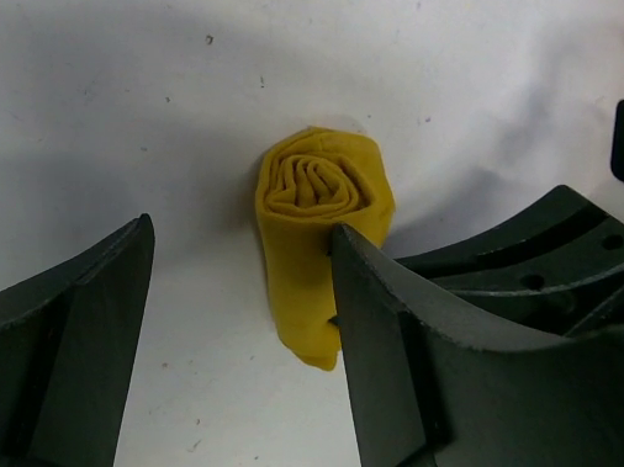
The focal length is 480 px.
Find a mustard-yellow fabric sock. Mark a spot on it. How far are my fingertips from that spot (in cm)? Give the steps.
Where the fingertips would meet: at (241, 231), depth ≈ 14.9 cm
Mustard-yellow fabric sock: at (324, 176), depth ≈ 17.3 cm
Ahead = object depth − fingertip depth = 17.3 − 14.9 = 2.4 cm
Right of the fingertips ≈ 2.9 cm
Down from the fingertips ≈ -1.7 cm
Straight-line distance = √(ahead² + right² + down²) = √(2.4² + 2.9² + (-1.7)²) = 4.1 cm
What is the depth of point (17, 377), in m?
0.068
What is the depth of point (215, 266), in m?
0.187
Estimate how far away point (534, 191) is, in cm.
31.7
